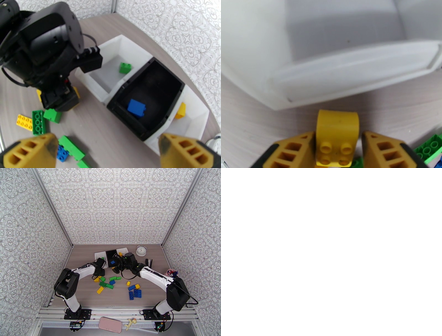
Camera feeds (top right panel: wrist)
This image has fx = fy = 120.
Of point (258, 155) and the yellow lego at pixel (337, 124), the more distant from the viewpoint is point (258, 155).
Taking depth into account, point (342, 150) and point (348, 144) are 7 millimetres apart.
The straight-line distance between the yellow lego at pixel (337, 124) and point (345, 110) is 18 millimetres.
Point (369, 91) has a depth from the camera of 92 millimetres.
Comparing point (406, 138) and point (348, 144), the more distant object is point (406, 138).
The distance from the camera to point (363, 96) is 93 millimetres.
From where the picture was taken, point (342, 150) is about 74 millimetres away.
Looking through the camera, point (345, 110) is about 94 millimetres away.
